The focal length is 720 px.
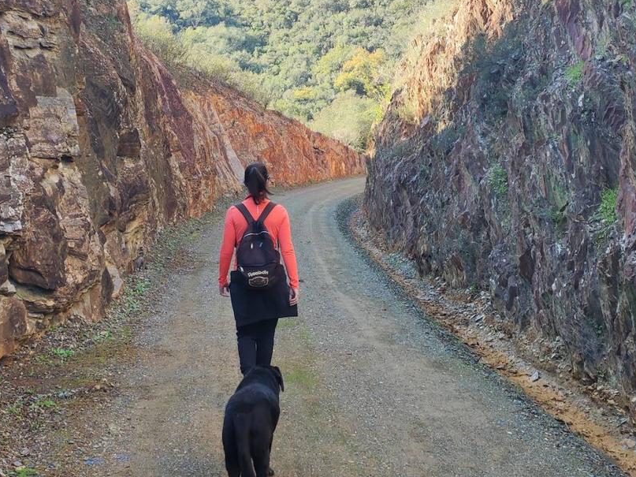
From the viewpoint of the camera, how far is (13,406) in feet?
21.4

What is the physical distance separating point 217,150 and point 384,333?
2289cm

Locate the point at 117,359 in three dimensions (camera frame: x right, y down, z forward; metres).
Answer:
(-2.41, 1.45, 8.50)

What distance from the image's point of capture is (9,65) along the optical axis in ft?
30.3

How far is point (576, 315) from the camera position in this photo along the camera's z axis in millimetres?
8349

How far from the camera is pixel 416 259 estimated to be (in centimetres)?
1598

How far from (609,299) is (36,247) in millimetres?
6566

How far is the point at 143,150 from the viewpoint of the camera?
17.0m

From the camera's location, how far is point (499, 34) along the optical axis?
14.0m

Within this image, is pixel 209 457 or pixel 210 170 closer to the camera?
pixel 209 457

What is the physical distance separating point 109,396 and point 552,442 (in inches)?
167

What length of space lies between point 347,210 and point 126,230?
1641 cm

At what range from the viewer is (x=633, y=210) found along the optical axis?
7600mm

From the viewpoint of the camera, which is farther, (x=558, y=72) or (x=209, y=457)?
(x=558, y=72)

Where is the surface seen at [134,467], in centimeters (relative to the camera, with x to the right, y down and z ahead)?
(-145, 180, 561)

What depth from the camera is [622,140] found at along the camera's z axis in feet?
26.9

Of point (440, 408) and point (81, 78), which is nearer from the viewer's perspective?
point (440, 408)

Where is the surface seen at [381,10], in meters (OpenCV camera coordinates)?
(5.98, -21.73, 68.39)

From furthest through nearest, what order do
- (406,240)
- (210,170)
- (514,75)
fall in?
(210,170) → (406,240) → (514,75)

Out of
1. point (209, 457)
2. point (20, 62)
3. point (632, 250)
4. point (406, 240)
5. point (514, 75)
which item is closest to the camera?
point (209, 457)

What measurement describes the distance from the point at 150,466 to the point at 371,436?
198cm

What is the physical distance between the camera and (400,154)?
66.0ft

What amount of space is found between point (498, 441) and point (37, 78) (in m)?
7.67
